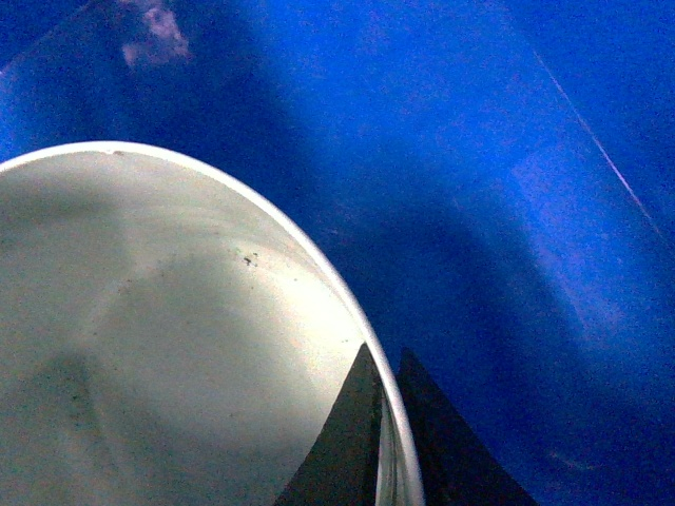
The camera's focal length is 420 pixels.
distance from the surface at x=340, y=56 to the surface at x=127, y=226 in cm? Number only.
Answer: 10.8
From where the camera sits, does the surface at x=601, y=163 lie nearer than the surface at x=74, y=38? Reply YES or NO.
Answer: YES
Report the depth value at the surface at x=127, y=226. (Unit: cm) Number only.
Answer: 11.0
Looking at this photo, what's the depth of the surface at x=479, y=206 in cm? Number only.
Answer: 14.5
